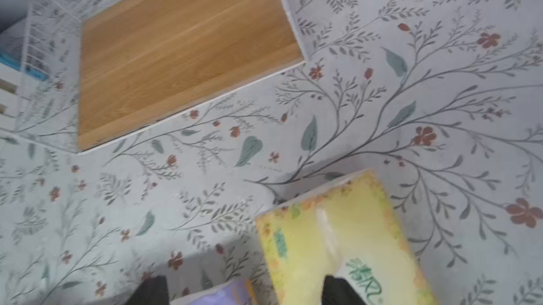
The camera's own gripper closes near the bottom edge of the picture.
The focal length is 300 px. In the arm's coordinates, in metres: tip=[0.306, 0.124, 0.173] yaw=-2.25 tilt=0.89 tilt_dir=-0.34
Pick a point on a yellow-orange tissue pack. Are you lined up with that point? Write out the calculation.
Yellow-orange tissue pack: at (334, 233)
Going straight down, the gripper lands at: (310, 272)
Gap right in the picture ≈ 0.017 m
Gap up in the picture ≈ 0.022 m
Picture right, in the arm's axes = (cos(yaw), sin(yaw)) = (cos(-2.25), sin(-2.25)) = (-0.628, -0.778)
Picture up, in the arm's axes = (-sin(yaw), cos(yaw)) = (0.778, -0.628)
Move = gap right * picture right + gap up * picture up = 0.017 * (-0.628, -0.778) + 0.022 * (0.778, -0.628) = (0.006, -0.027) m
New position = tip + move = (0.306, 0.124) + (0.006, -0.027) = (0.312, 0.097) m
Length of the move = sqrt(0.006^2 + (-0.027)^2) = 0.028 m
Lined up (within 0.02 m)? 0.028 >= 0.02, so no
